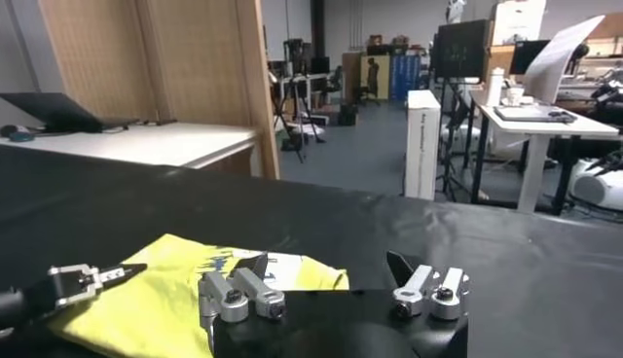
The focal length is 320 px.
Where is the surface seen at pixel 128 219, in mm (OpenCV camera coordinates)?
(-359, 68, 621)

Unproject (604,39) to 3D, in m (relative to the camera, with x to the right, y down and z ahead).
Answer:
(4.843, -2.404, 5.274)

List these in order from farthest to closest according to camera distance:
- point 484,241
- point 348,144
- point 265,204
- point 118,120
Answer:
point 348,144
point 118,120
point 265,204
point 484,241

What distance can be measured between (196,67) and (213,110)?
23.3cm

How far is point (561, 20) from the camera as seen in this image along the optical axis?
5.655 meters

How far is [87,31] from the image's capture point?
6.125 feet

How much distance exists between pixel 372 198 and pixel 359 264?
0.745 ft

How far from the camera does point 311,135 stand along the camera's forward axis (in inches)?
178.56

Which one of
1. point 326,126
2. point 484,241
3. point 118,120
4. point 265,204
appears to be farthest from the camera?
point 326,126

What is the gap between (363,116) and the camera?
233.86 inches

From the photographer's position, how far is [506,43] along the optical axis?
591.8cm

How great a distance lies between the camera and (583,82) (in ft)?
8.963

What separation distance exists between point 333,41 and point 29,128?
20.956ft

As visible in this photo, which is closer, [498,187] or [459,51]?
[459,51]

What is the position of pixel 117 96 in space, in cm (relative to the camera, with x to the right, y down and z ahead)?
(-127.5, -57.1, 206.8)

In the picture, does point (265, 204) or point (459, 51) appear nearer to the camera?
point (265, 204)

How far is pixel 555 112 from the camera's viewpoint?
4.246ft

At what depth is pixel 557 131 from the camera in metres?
1.135

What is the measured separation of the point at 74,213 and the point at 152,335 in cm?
48.5

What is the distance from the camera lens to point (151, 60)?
2.091 meters

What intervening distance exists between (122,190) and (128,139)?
0.664m

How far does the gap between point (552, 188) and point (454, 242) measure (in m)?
2.751
